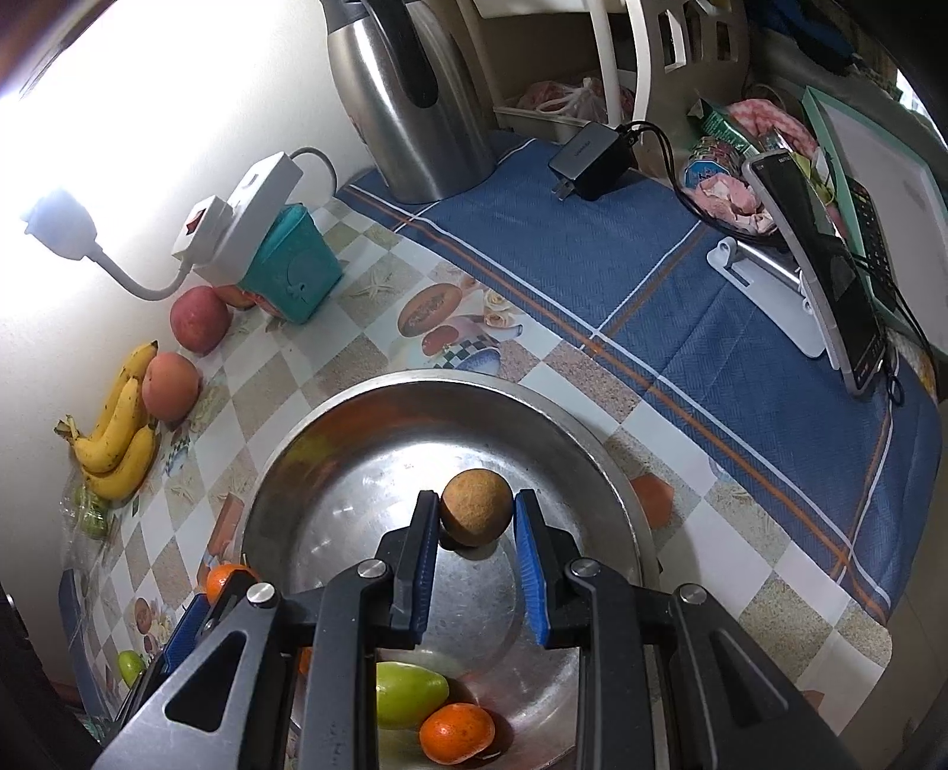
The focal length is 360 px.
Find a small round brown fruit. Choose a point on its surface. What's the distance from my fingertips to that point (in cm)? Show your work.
Where the fingertips would meet: at (475, 507), depth ≈ 12.9 cm
Small round brown fruit: at (475, 498), depth ≈ 11.4 cm
Forward = object depth - fingertip depth = 11.4 - 12.9 = -1.5 cm
Right of the fingertips ≈ 0.0 cm
Down from the fingertips ≈ -0.7 cm
Distance = sqrt(forward^2 + right^2 + down^2) = sqrt((-1.5)^2 + 0.0^2 + (-0.7)^2) = 1.7 cm
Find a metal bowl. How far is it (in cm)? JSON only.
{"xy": [347, 474], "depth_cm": 21.4}
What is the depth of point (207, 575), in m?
0.215
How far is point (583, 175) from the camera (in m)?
0.242
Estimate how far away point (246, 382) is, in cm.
28.3
